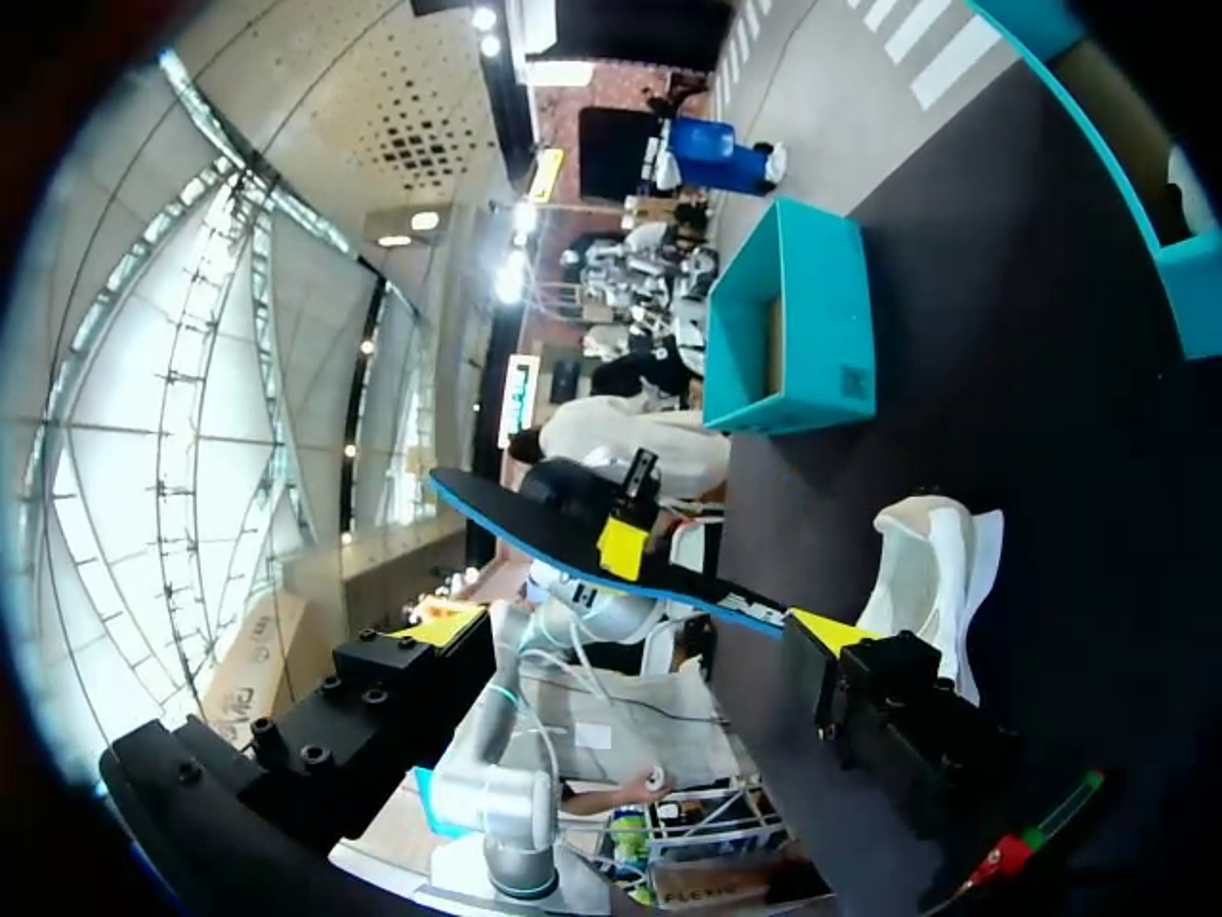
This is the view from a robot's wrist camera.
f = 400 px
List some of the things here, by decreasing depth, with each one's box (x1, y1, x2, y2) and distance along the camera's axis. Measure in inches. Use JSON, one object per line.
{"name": "cardboard box", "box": [626, 197, 678, 224], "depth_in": 174.5}
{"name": "white shoe", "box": [766, 143, 789, 185], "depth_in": 88.1}
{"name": "teal storage bin", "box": [703, 199, 876, 436], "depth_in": 16.9}

